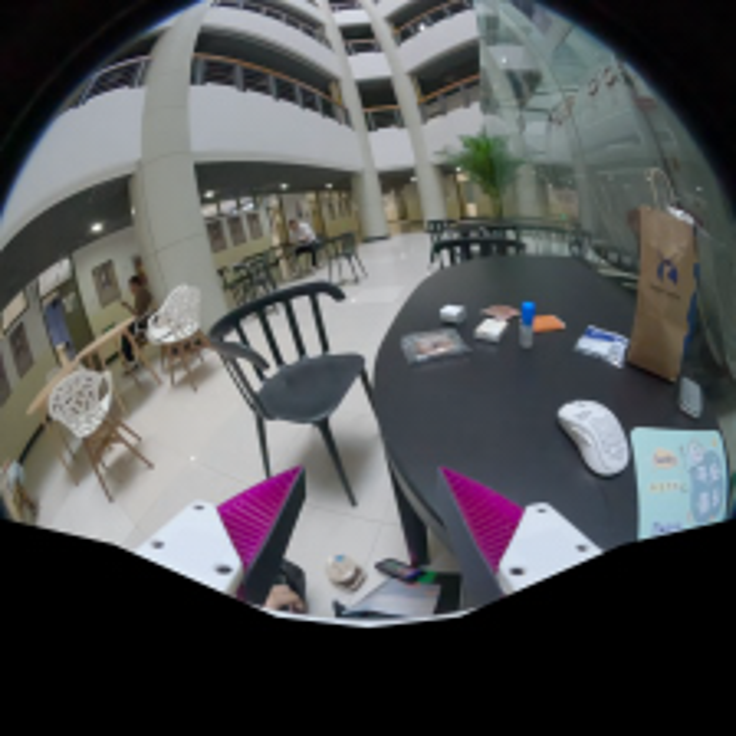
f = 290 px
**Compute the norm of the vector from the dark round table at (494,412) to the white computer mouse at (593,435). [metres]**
0.14 m

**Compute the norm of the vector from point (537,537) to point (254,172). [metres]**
5.98 m

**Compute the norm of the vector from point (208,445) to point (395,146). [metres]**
8.11 m

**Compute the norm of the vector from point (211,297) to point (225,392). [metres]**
1.62 m

